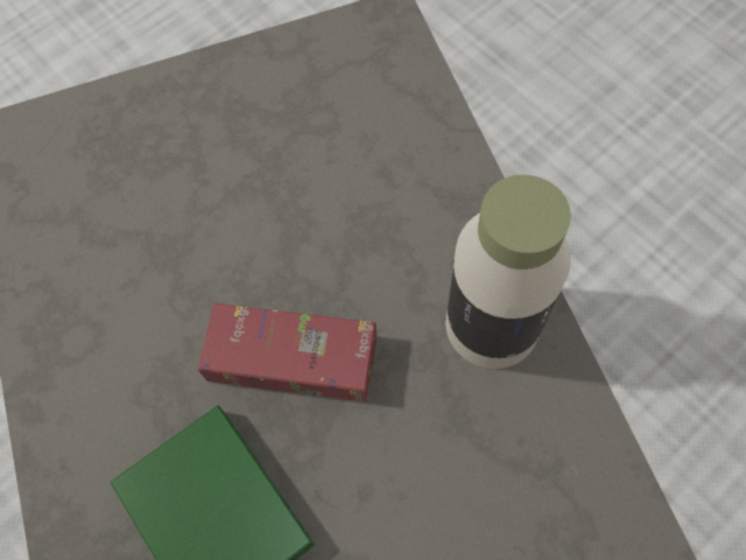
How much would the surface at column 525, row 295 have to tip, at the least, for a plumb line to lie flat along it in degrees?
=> 22
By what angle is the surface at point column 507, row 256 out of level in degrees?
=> 90
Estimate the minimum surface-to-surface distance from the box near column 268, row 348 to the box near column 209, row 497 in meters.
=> 0.012
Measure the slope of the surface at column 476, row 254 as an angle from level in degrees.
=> 69
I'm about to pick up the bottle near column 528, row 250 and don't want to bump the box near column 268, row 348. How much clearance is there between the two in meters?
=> 0.032
